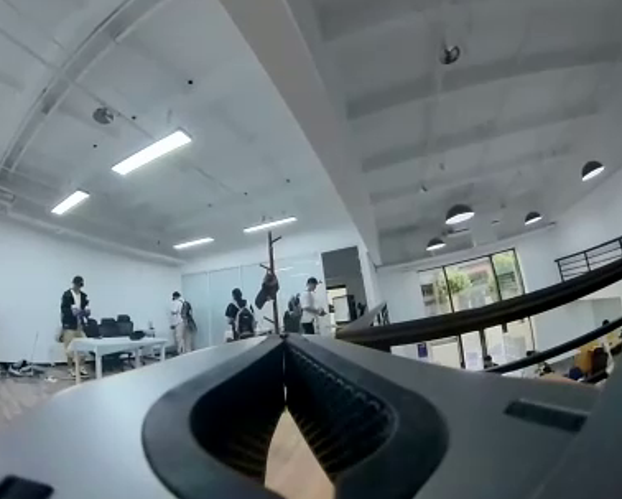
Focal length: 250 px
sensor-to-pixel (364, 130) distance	11.2 ft
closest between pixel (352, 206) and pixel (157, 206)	pixel (352, 206)
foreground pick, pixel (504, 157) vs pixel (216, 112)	pixel (216, 112)
